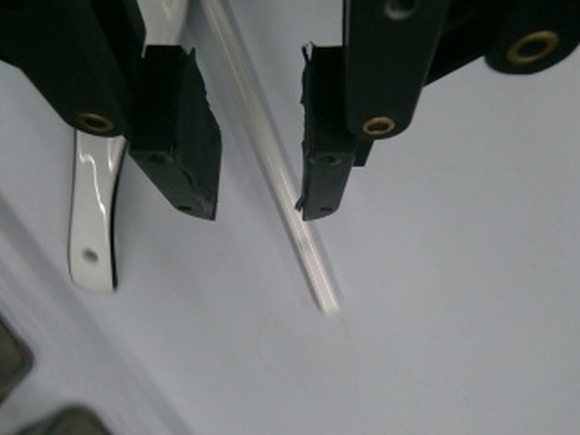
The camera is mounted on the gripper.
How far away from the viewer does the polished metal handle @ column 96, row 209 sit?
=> 5.7 in, roughly.
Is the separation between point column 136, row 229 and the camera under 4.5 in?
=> No
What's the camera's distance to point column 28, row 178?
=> 5.7 in, roughly.
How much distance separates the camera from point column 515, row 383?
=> The camera is 7.0 in from point column 515, row 383.
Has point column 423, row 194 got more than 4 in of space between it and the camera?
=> Yes
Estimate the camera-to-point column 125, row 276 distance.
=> 6.1 in or so.
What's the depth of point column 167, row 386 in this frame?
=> Somewhere near 6.8 in.
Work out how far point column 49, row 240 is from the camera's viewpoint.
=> It's 5.9 in away.
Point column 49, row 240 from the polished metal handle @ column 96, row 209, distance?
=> Around 1.0 in.
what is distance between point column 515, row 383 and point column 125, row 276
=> Straight line: 7.0 in.
